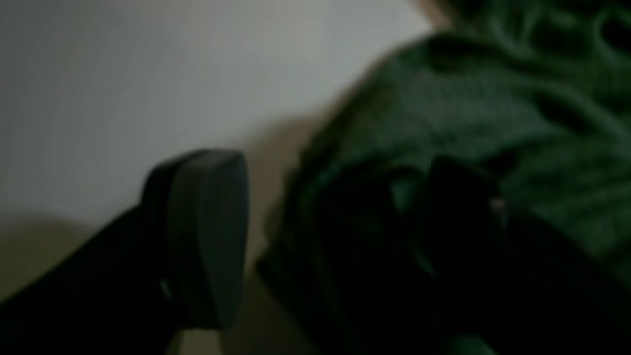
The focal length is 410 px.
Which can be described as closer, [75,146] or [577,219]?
[577,219]

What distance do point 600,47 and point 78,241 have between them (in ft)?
0.774

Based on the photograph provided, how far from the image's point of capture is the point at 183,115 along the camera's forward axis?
197 mm

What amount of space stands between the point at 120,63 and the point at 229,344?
0.143 metres

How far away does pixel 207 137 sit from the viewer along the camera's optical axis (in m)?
0.192

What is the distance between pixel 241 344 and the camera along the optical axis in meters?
0.158

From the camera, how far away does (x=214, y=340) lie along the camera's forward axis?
0.160 m

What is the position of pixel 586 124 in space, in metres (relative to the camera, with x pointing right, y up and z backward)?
(0.098, 0.019, -0.146)

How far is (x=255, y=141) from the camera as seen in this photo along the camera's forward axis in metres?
0.190

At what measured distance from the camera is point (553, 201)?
0.133 m

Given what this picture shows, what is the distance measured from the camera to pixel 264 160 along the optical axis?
0.185 metres

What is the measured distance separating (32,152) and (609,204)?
232 mm

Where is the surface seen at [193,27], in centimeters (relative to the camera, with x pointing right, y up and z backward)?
(-6.1, 7.5, -21.6)

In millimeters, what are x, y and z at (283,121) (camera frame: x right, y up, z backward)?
(-14, 25, -193)

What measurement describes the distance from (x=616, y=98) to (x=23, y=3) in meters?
0.287

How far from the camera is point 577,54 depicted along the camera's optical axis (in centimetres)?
17.6

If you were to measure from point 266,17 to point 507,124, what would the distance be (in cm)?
13.2

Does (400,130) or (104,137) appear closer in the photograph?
(400,130)

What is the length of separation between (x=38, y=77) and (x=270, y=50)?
0.366 feet

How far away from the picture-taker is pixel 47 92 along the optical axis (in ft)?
0.670
